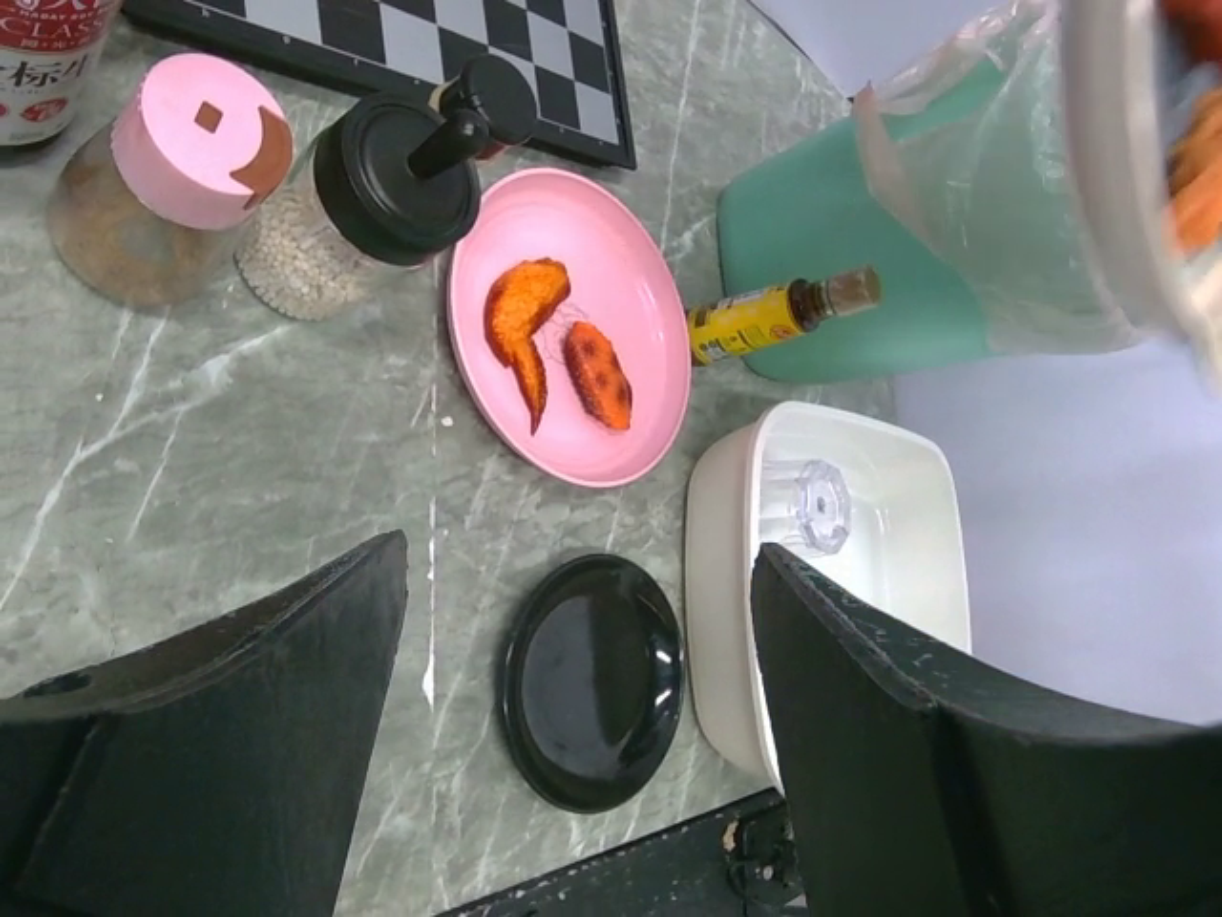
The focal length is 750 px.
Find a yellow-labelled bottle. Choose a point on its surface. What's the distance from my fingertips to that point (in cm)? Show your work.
Where the fingertips would meet: at (578, 552), depth ~ 14.9 cm
Yellow-labelled bottle: at (764, 318), depth ~ 51.0 cm
Forward = object depth - fingertip depth = 51.0 - 14.9 = 36.1 cm
Right of the fingertips ~ 11.3 cm
Down from the fingertips ~ -11.7 cm
Total distance = sqrt(forward**2 + right**2 + down**2) = sqrt(36.1**2 + 11.3**2 + (-11.7)**2) = 39.6 cm
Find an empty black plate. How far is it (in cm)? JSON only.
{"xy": [592, 677], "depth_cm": 45.8}
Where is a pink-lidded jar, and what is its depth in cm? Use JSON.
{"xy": [191, 134], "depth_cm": 23.3}
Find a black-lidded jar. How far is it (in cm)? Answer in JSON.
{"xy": [392, 182], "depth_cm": 28.1}
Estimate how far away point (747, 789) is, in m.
0.565
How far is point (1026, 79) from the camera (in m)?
0.418
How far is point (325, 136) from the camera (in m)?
0.280
